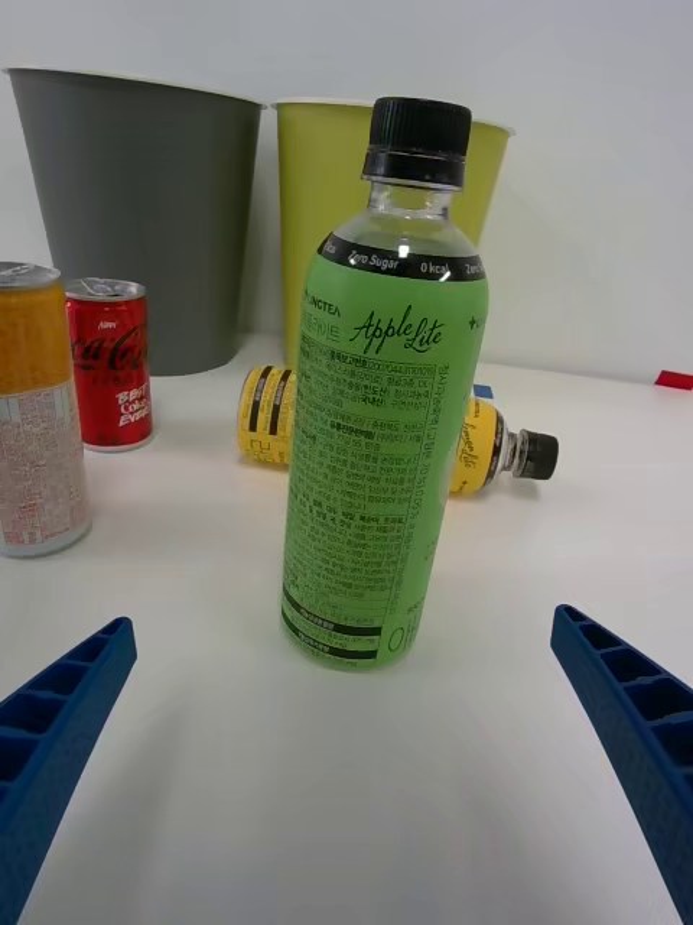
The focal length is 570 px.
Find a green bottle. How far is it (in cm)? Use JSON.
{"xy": [393, 323], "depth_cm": 16.7}
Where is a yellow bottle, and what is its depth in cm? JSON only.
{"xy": [266, 409], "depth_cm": 35.7}
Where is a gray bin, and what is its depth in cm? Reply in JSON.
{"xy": [159, 188], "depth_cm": 43.3}
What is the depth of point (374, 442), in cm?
18.5
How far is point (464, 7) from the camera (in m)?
0.507
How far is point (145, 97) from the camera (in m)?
0.394
